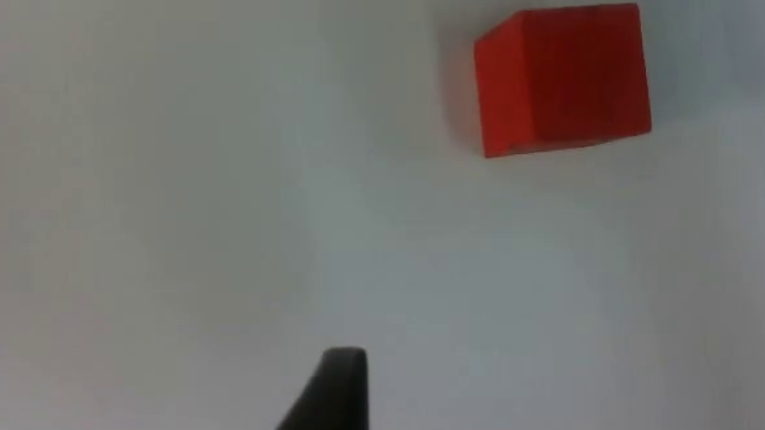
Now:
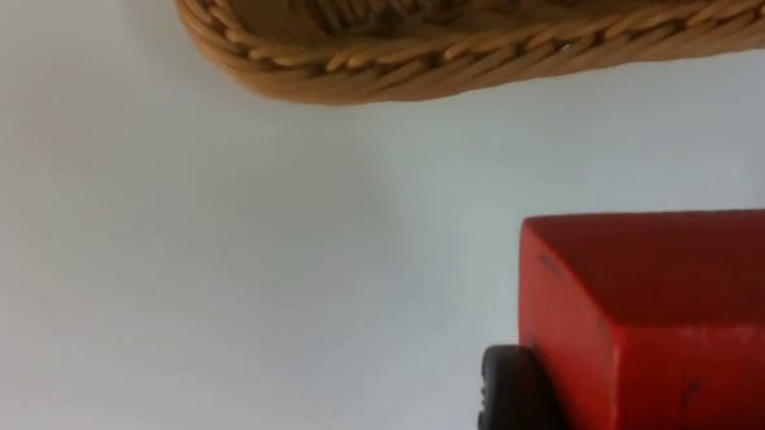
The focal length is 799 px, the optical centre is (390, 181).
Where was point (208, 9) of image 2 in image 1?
out of view
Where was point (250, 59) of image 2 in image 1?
out of view
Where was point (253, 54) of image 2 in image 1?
out of view
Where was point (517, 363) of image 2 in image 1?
on the gripper
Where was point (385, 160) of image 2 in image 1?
out of view
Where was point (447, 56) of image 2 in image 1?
out of view
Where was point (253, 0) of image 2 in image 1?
out of view
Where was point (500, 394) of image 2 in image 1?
on the gripper
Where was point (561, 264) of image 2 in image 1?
on the gripper
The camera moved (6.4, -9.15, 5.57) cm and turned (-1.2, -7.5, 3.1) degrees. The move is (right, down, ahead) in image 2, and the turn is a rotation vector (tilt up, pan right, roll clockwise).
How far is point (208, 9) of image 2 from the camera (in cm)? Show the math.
Same point in image 1: out of view, so can't triangulate
Depth ~ 20.4 cm
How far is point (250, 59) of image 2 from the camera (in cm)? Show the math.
Same point in image 1: out of view, so can't triangulate
Depth ~ 20.3 cm
